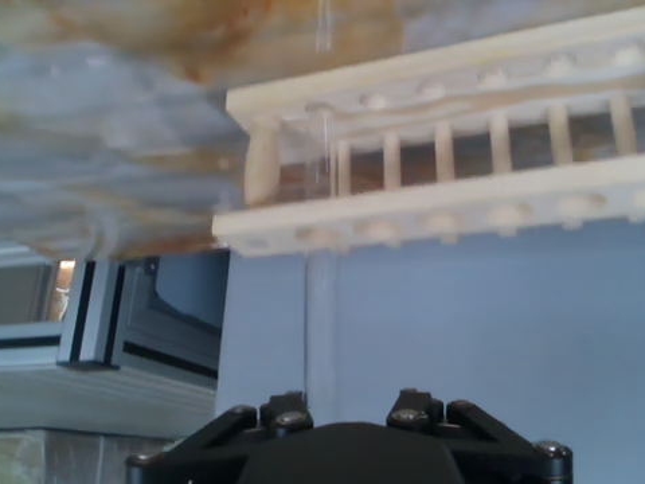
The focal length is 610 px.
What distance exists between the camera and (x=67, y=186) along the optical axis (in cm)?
44.2

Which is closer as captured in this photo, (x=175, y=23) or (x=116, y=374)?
(x=175, y=23)

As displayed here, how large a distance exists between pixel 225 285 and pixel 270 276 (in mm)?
217

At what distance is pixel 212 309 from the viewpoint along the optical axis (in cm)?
86.8

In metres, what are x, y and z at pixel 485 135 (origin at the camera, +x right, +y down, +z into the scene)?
(0.092, -0.061, 0.338)

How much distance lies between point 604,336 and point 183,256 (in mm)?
515

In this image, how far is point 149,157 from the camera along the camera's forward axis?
0.40m

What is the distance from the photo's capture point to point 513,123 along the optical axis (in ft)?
1.06

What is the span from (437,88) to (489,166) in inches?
4.57

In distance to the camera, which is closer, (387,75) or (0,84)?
(387,75)

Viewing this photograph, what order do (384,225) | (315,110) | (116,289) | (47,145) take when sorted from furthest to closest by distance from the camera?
1. (116,289)
2. (47,145)
3. (315,110)
4. (384,225)

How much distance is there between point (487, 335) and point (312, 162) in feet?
1.14

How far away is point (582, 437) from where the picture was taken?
1.853ft

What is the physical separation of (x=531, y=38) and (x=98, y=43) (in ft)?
0.67

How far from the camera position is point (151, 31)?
0.941 feet

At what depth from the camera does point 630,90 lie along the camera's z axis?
294 mm

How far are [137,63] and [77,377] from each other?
0.54 m

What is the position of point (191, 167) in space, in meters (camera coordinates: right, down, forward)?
(-0.087, -0.050, 0.411)

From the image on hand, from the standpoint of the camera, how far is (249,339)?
68.8cm

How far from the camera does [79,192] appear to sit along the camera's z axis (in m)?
0.45

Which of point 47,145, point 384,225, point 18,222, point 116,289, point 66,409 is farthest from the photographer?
point 66,409

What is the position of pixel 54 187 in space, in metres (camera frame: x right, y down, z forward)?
(-0.189, -0.039, 0.445)

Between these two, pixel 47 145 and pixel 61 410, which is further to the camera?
pixel 61 410
